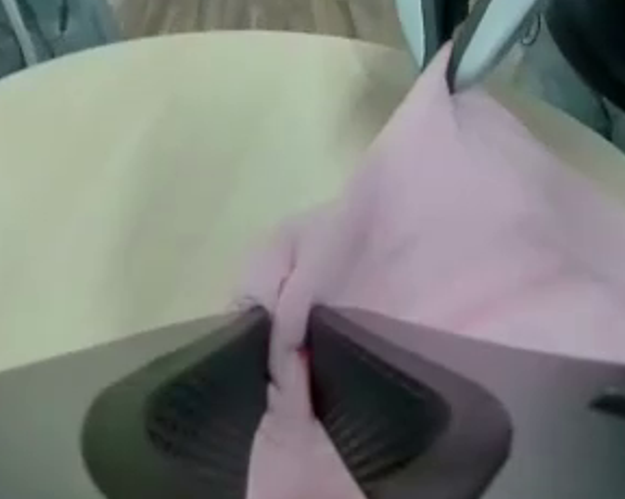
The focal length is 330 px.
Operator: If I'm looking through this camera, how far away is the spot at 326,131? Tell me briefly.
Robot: Roughly 0.192 m.
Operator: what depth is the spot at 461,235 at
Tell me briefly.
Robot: 0.165 m, roughly.
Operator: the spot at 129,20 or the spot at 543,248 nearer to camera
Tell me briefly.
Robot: Should be the spot at 543,248.
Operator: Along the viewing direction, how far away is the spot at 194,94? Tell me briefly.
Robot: Depth: 0.188 m.
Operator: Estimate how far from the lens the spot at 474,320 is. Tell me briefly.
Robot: About 0.162 m from the camera.
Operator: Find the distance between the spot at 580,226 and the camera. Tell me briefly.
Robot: Somewhere near 0.183 m.
